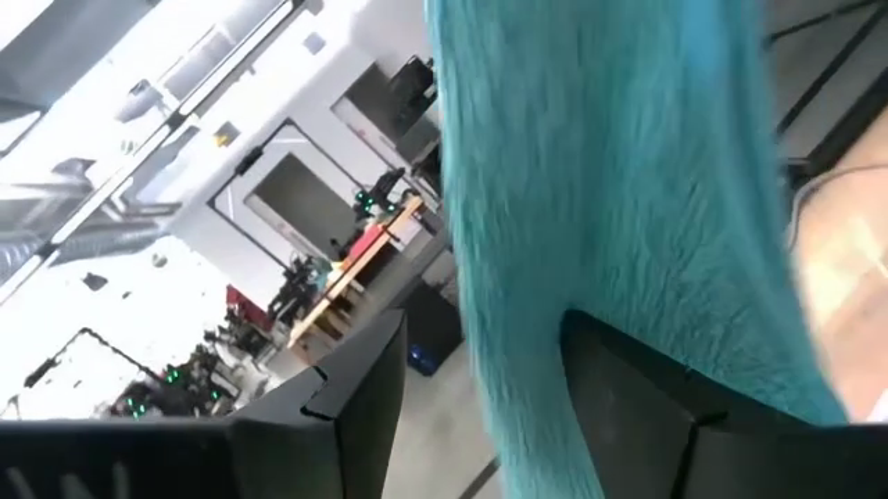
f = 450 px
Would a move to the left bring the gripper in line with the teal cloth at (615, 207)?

no

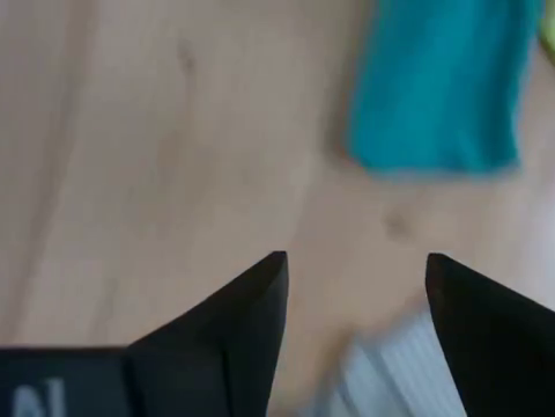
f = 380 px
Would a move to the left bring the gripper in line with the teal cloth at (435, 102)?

no

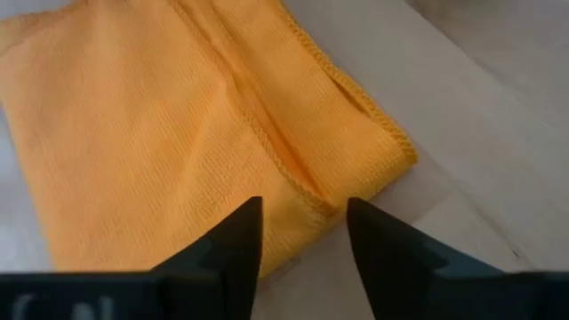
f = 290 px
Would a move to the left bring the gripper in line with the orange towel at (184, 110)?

yes

